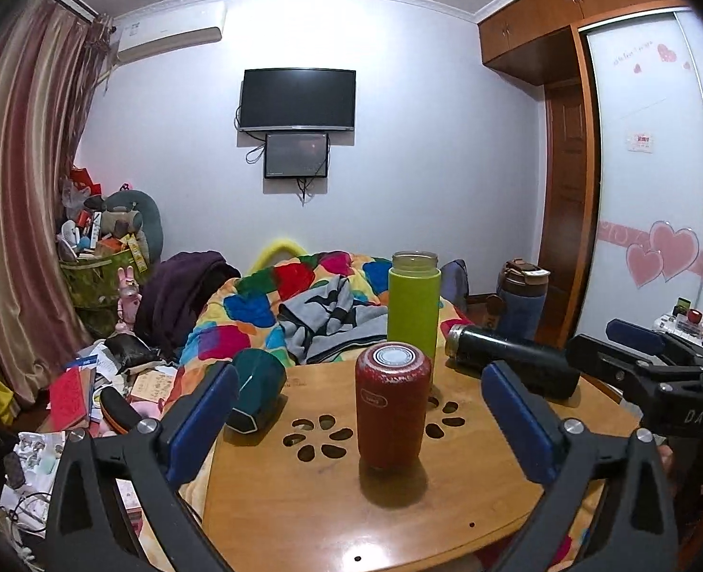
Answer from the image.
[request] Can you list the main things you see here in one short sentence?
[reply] I see a wooden table with several bottles and cups, a colourful blanket, a wall-mounted screen, an air conditioner, curtains and robot grippers.
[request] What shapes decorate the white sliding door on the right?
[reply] Pink hearts
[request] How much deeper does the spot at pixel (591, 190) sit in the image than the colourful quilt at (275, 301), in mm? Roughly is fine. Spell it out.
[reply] one hundred ninety-three millimetres
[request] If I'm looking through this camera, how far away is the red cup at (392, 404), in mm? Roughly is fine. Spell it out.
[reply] two hundred five millimetres
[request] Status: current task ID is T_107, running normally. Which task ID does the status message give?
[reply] T_107
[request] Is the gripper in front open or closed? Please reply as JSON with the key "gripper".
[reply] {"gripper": "open"}
